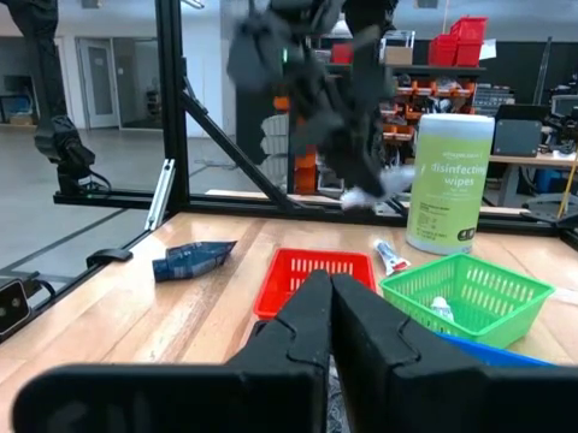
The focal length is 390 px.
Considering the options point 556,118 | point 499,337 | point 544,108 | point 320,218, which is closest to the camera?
point 499,337

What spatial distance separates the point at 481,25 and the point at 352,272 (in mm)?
2226

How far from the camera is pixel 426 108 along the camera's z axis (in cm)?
230.9

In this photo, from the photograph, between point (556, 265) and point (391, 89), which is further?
point (556, 265)

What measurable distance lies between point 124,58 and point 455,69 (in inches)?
152.35

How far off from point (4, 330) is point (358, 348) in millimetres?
442

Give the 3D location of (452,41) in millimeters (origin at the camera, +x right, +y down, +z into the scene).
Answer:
(932, -1002, 2234)

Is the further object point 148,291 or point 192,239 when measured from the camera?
point 192,239

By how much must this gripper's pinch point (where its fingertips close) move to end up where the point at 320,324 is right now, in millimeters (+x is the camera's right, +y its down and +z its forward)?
(-4, 0, -38)

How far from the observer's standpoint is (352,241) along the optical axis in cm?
68.7

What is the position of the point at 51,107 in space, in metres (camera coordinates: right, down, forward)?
(-0.466, -0.214, 0.760)

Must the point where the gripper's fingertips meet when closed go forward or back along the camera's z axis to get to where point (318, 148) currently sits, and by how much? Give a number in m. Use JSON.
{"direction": "forward", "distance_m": 0.285}

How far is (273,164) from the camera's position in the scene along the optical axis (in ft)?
10.80

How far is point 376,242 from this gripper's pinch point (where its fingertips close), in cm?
59.2

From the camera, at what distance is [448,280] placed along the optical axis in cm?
48.7

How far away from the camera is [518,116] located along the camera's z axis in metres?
2.19

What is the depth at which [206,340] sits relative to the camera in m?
0.40

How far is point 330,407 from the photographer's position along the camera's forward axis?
255mm

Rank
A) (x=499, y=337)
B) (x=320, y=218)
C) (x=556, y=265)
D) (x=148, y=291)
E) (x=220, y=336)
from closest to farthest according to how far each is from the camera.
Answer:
(x=499, y=337), (x=220, y=336), (x=148, y=291), (x=556, y=265), (x=320, y=218)

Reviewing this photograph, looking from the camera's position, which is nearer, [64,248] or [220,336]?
[220,336]

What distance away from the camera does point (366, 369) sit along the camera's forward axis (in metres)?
0.07

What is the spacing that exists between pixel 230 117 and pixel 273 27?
458.0cm

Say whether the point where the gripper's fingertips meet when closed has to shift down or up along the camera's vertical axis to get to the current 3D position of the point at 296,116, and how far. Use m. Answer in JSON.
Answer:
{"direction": "up", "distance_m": 0.134}

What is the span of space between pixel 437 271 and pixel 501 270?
0.233 ft

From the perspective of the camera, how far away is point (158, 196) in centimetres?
75.0

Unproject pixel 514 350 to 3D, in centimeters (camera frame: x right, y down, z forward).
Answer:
(23.3, 13.8, 39.9)

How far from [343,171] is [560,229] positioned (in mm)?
537
